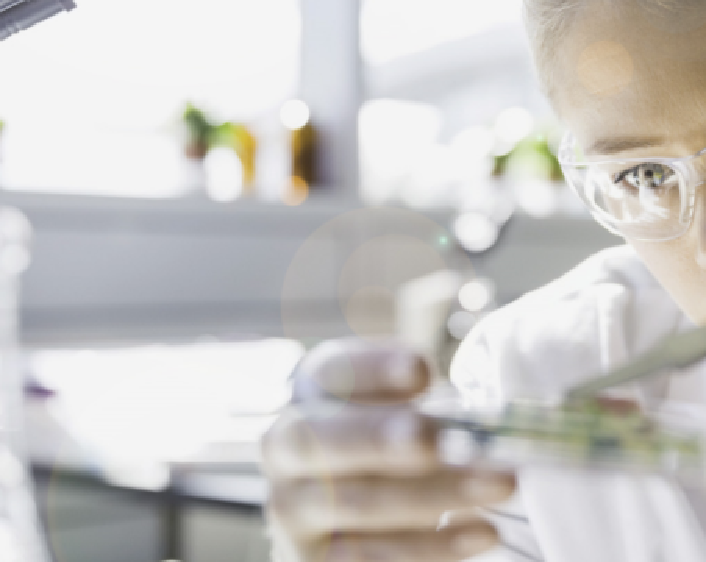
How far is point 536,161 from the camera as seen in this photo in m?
0.43

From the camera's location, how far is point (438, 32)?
31 centimetres

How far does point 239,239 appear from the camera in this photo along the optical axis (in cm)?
144

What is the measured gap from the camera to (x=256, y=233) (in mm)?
1470

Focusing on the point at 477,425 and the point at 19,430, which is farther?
the point at 19,430

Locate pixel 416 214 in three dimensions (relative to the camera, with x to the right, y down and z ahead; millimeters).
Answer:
(24, -25, 324)

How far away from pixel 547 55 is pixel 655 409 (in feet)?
0.48

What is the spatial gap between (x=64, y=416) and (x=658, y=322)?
27 cm

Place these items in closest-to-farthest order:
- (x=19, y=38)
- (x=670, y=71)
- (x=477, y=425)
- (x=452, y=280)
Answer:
(x=477, y=425) < (x=670, y=71) < (x=19, y=38) < (x=452, y=280)

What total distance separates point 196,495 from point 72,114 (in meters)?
0.18

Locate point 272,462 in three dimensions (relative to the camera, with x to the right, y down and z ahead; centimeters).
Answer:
(-2, 5, 24)

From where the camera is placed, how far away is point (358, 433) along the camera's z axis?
0.73ft

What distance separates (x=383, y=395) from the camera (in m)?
0.22

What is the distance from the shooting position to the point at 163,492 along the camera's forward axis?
45cm

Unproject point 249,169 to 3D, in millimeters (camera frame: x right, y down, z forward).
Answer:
(-192, -211, 1658)

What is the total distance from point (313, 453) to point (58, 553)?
0.68 ft

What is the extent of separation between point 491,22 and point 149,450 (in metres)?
0.20

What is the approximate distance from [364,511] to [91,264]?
73cm

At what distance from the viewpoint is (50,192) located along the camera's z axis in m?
0.66

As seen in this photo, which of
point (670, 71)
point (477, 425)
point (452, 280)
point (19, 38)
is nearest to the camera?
point (477, 425)

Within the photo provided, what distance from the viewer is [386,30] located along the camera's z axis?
31 centimetres

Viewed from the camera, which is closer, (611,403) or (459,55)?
(611,403)
